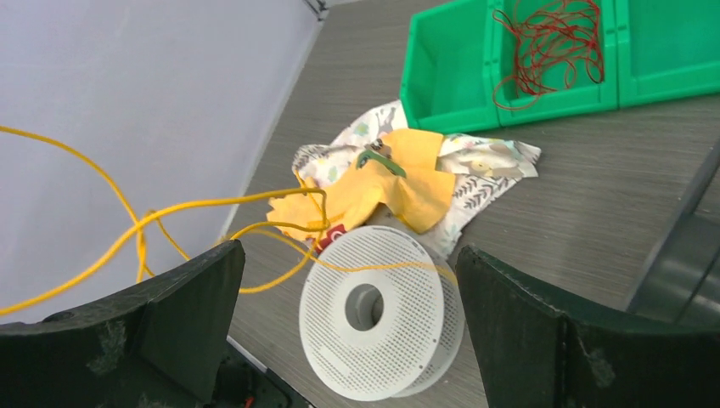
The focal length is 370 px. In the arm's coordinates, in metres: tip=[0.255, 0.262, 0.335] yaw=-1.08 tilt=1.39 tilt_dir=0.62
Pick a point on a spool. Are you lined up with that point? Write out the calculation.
Spool: at (398, 344)
Where the gripper would land, going straight down: (522, 340)
Error right in the picture ≈ -0.113 m
Error up in the picture ≈ -0.003 m
Picture right, in the arm's axes = (cos(yaw), sin(yaw)) = (cos(-1.08), sin(-1.08)) = (0.471, -0.882)
Picture up, in the arm's axes = (-sin(yaw), cos(yaw)) = (0.882, 0.471)
Move = error right × picture right + error up × picture up = -0.113 × (0.471, -0.882) + (-0.003) × (0.882, 0.471) = (-0.056, 0.098) m
New position = tip + move = (0.255, 0.262) + (-0.056, 0.098) = (0.199, 0.360) m
Length of the move = √((-0.056)² + 0.098²) = 0.113 m
Lined up (within 0.02 m)? 0.113 ≥ 0.02, so no
